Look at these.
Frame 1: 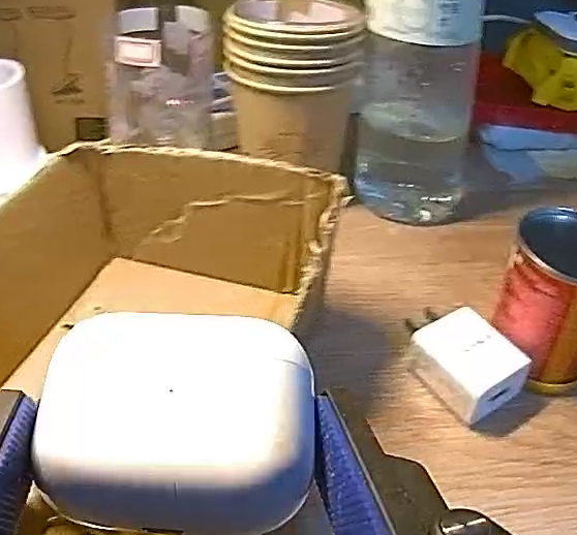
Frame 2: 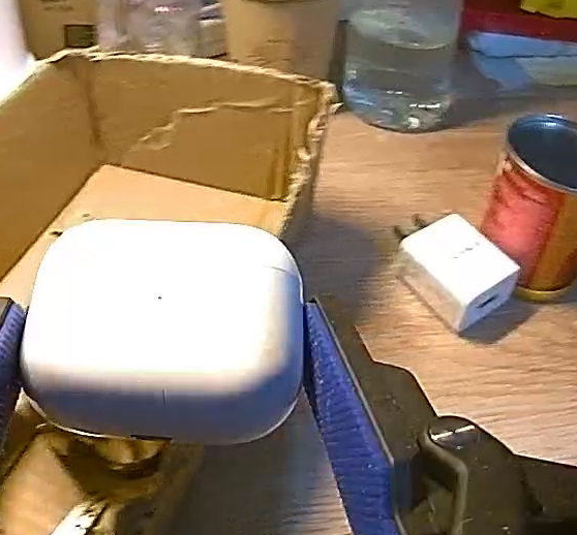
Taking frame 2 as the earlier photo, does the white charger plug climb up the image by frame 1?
No
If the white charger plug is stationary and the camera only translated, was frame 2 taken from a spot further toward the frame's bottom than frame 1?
Yes
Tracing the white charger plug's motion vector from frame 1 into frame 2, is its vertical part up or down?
Up
